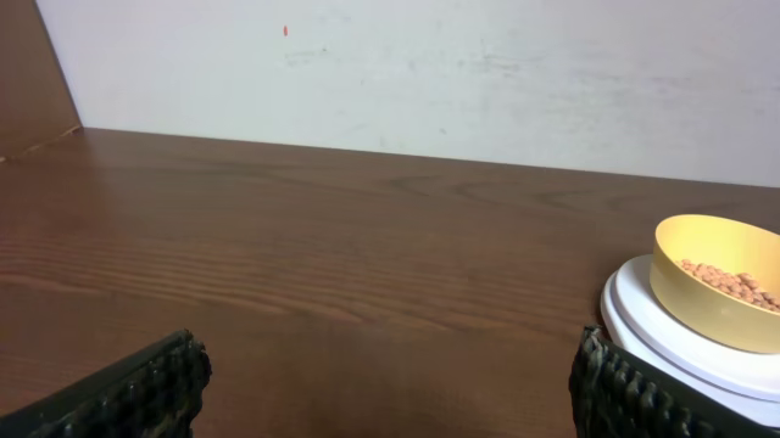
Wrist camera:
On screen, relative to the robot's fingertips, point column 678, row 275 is higher.
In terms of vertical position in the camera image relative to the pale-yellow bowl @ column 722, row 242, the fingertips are further down.
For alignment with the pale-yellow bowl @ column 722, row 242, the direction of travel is right.
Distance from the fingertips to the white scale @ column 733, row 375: 29.1 centimetres.
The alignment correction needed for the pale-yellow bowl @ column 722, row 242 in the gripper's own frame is 27.1 centimetres to the right and 8.7 centimetres down.
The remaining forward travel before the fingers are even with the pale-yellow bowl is 21.2 centimetres.
